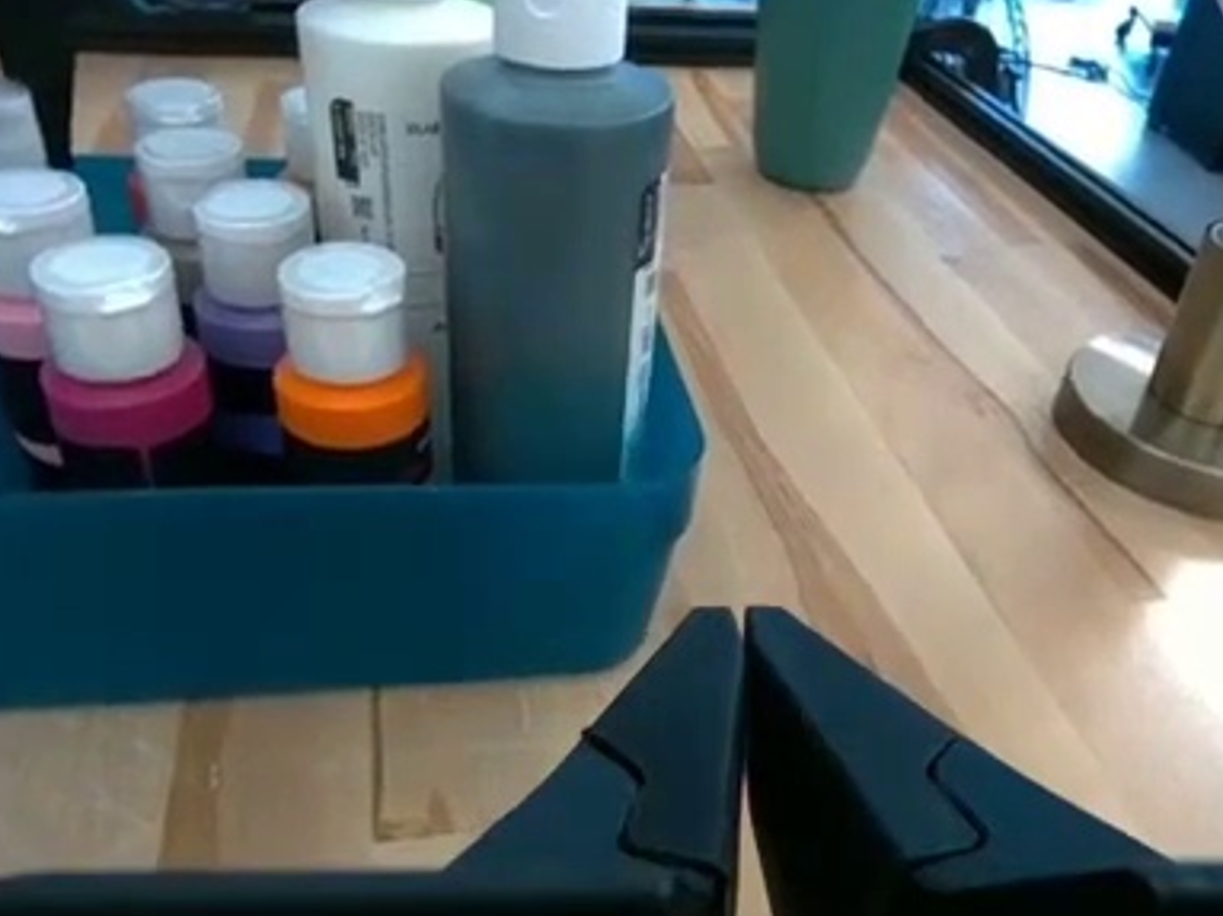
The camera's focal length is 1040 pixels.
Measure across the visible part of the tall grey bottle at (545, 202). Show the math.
True size ≈ 4.7 cm
Endpoints: (445, 202), (662, 202)
Size in the image = 662 - 445 = 217 px
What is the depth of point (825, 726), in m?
0.077
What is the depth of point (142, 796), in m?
0.229
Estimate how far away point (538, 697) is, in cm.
26.3
